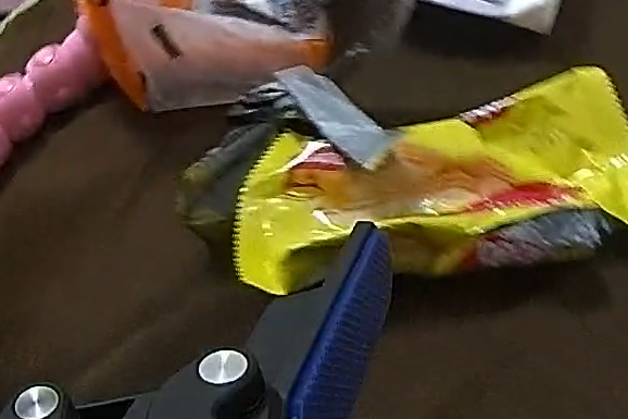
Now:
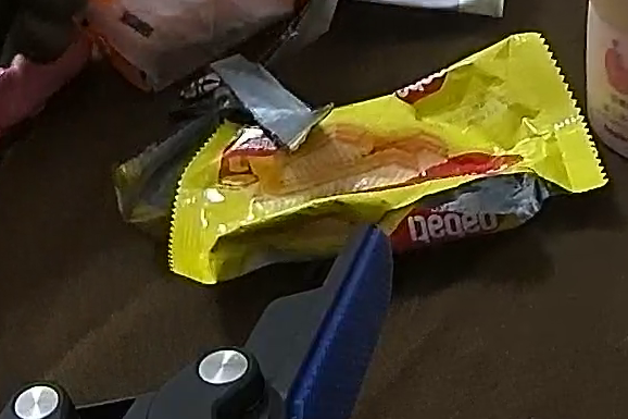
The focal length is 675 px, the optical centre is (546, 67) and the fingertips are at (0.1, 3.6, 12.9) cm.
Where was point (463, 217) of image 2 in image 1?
[532, 245]
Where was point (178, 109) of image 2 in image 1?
[237, 113]
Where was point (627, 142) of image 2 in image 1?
out of view
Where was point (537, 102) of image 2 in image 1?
[598, 136]
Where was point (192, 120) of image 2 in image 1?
[253, 126]
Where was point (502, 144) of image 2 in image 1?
[561, 173]
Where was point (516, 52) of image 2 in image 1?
[581, 87]
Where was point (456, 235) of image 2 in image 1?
[525, 263]
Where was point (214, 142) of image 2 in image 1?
[277, 151]
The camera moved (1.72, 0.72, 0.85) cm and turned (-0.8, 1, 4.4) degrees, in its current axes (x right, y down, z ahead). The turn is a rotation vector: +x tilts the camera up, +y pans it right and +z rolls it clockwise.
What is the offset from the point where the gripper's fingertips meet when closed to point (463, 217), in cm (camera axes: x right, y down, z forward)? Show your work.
Match in image 1: (532, 245)
Lens distortion: small
With the camera's turn undone = (532, 245) rotated by (0.8, -1, -4.4) degrees = (534, 236)
Parallax in x = 534 - 463 = 71 px
Pixels from centre = 534 - 546 = -12 px
Depth = (focal length · move right - pixels from centre · move ahead) / parallax = (675 · 1.72 - (-12) · 0.85) / 71 = (1161 - (-10.2)) / 71 = 1171.2 / 71 = 16.5 cm
Right of the camera = (x - centre x) · depth / focal length = (463 - 546) · 16.5 / 675 = -2.0 cm
Down from the camera = (y - centre y) · depth / focal length = (217 - 67) · 16.5 / 675 = 3.7 cm
Offset = (right, down, depth) - fingertips = (-2.0, 3.7, 16.5) - (0.1, 3.6, 12.9) = (-2.1, 0.1, 3.6) cm
Between the fingers? no
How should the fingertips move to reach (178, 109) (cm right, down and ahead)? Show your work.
Match in image 1: (237, 113)
Lens distortion: too large to triangulate
Estimated depth ≈ 22.7 cm
Right of the camera ≈ -13.9 cm
Down from the camera ≈ 1.6 cm
Offset = (right, down, depth) - fingertips = (-13.9, 1.6, 22.7) - (0.1, 3.6, 12.9) = (-14.0, -2.0, 9.8) cm
Between the fingers? no
